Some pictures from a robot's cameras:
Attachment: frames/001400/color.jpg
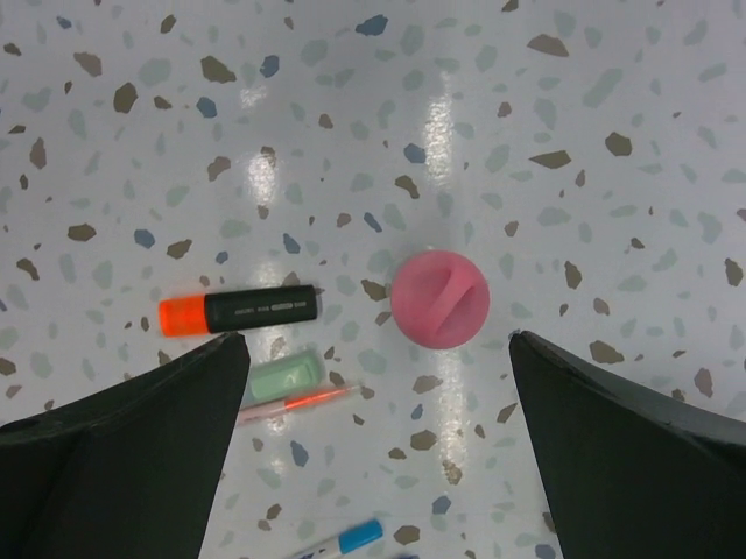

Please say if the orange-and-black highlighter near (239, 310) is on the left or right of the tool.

left

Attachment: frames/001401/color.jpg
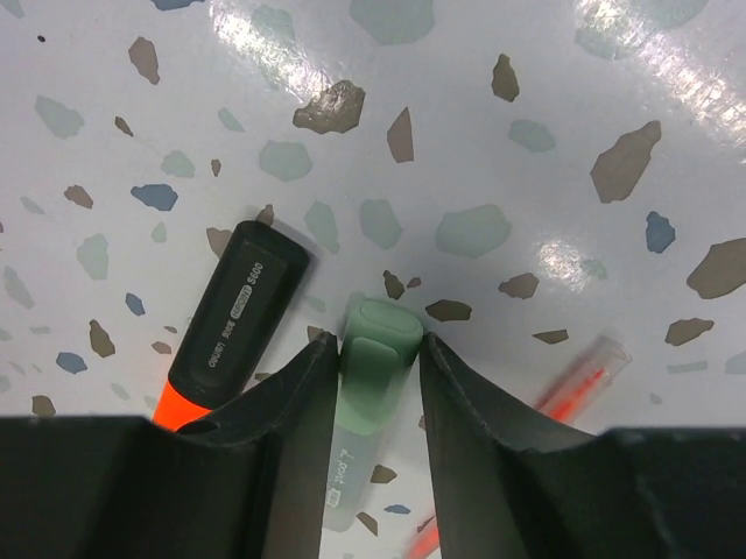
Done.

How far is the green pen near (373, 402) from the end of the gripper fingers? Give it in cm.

1.9

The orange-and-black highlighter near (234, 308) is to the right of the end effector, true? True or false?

false

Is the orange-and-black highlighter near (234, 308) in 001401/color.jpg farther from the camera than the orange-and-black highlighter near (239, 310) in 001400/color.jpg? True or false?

false

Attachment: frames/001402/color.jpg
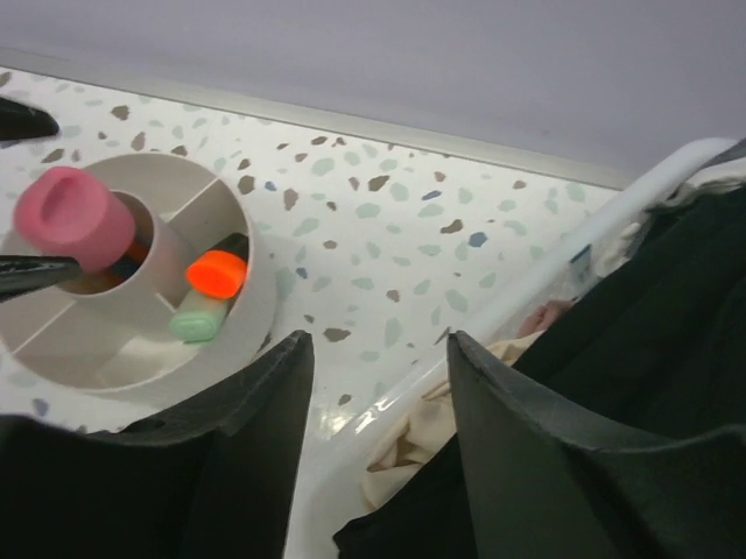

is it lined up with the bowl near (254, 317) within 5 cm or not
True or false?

false

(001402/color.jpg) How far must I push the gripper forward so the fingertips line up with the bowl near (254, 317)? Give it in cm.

8.0

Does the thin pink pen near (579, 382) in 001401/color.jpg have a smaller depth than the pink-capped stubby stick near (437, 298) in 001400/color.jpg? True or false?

true

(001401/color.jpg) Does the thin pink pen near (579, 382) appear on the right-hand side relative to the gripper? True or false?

true

